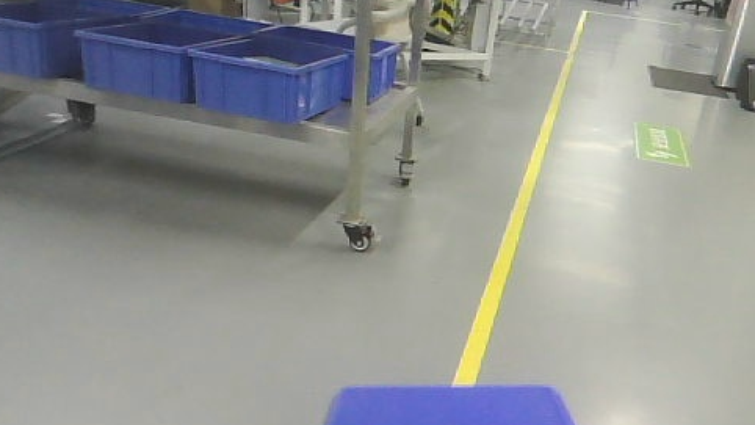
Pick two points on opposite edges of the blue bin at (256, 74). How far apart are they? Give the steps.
Real size: about 48.1 cm
Endpoints: (193, 64), (341, 89)
Size in the image = sqrt((341 - 193)^2 + (89 - 64)^2) = 150 px
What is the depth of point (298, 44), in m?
2.730
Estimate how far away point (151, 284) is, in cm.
219.7
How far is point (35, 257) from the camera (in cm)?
226.9
